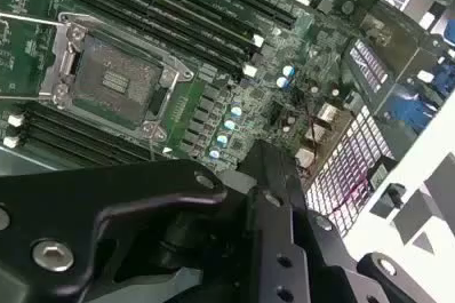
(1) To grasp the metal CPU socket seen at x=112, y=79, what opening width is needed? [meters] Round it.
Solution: 0.06 meters
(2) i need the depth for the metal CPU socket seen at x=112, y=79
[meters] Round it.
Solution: 0.34 meters
